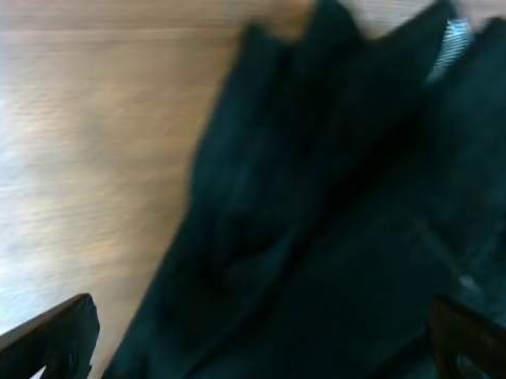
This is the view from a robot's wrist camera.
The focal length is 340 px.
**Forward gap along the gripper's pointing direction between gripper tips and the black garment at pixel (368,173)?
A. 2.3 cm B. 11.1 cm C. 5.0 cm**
B

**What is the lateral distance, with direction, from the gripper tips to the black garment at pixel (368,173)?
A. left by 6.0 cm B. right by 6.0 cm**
B

